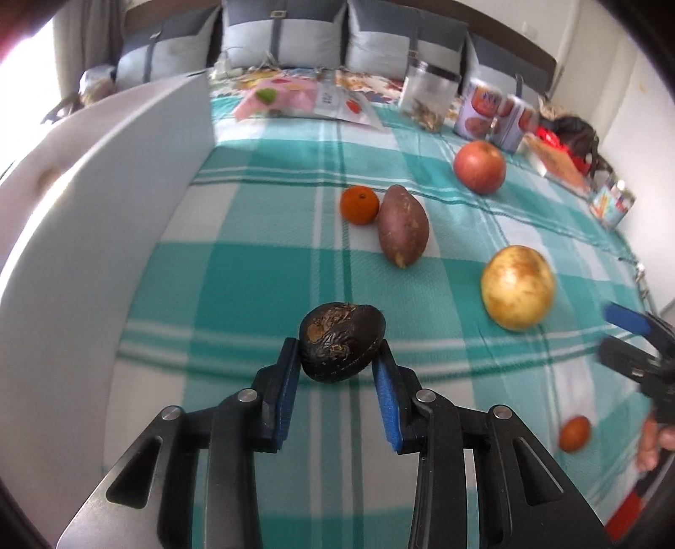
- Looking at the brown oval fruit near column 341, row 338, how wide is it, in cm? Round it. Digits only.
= 3
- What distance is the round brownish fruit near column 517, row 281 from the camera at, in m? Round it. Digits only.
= 0.14
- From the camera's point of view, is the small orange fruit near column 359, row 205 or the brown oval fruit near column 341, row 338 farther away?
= small orange fruit
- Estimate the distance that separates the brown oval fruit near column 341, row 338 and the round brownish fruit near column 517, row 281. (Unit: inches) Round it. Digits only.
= 5
